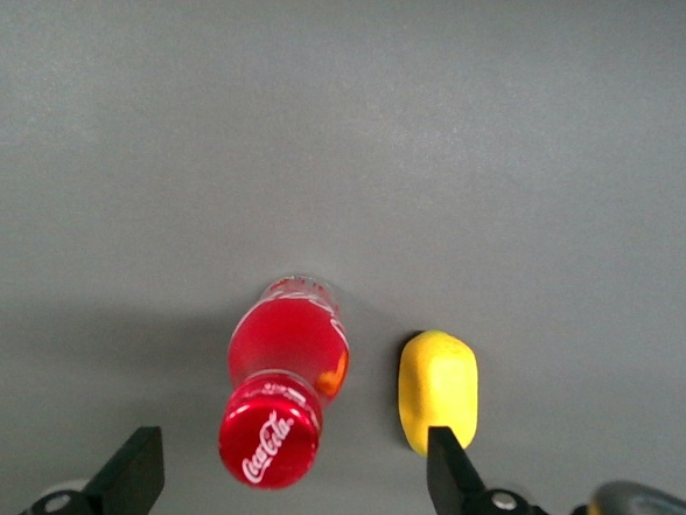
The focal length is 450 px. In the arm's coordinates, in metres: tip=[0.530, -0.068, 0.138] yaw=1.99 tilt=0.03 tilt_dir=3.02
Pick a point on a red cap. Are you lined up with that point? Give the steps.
Red cap: at (270, 432)
Where the gripper would land: (290, 435)
Offset right in the picture: about -0.003 m
Offset up in the picture: about 0.018 m
Picture right, in the arm's axes = (cos(yaw), sin(yaw)) = (cos(1.99), sin(1.99)) = (-0.407, 0.913)
Picture up, in the arm's axes = (-sin(yaw), cos(yaw)) = (-0.913, -0.407)
Move = offset right * picture right + offset up * picture up = -0.003 * (-0.407, 0.913) + 0.018 * (-0.913, -0.407) = (-0.015, -0.010) m
Target = tip + move = (0.530, -0.068) + (-0.015, -0.010) = (0.515, -0.078) m
Length of the move = sqrt((-0.015)^2 + (-0.010)^2) = 0.018 m
Lined up (within 0.02 m)? 0.018 < 0.02, so yes
